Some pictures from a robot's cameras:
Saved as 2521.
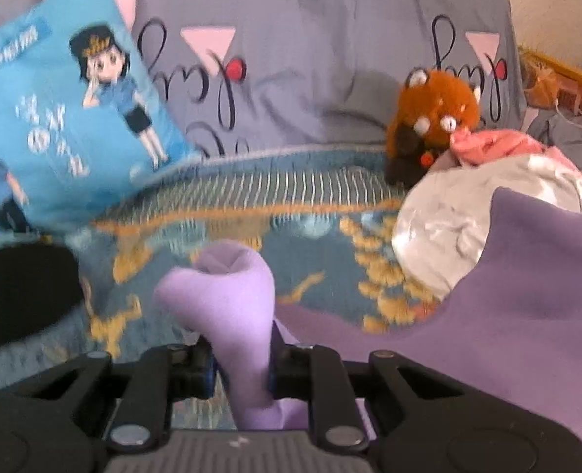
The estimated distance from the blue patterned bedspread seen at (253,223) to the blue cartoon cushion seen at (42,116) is 36.7 cm.
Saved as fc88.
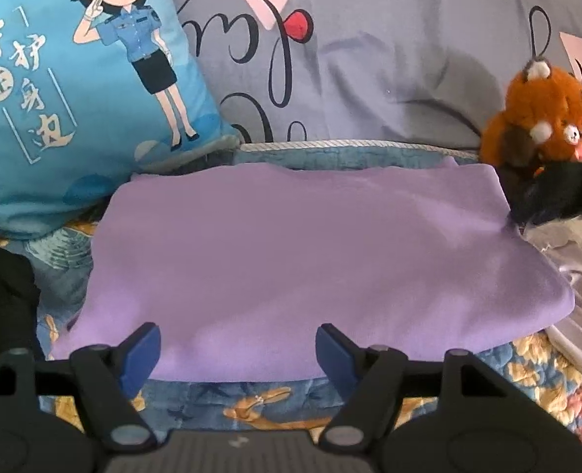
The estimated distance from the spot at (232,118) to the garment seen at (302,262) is 29.6 cm.
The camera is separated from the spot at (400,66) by 47.7 cm.
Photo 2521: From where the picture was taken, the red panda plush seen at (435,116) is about 55.5 cm away.
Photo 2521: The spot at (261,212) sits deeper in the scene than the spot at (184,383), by 46.8 cm.
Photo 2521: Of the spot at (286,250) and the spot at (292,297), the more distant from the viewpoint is the spot at (286,250).
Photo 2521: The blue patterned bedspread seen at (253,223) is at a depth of 53.7 cm.
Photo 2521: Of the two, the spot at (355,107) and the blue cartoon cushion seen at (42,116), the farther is the spot at (355,107).
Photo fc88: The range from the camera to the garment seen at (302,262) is 27.1 cm.
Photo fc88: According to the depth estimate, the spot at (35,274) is 27.5 cm from the camera.
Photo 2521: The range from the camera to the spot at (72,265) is 44.1 cm.
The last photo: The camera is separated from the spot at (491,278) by 28.2 cm.
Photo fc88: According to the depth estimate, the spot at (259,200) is 33.3 cm from the camera.
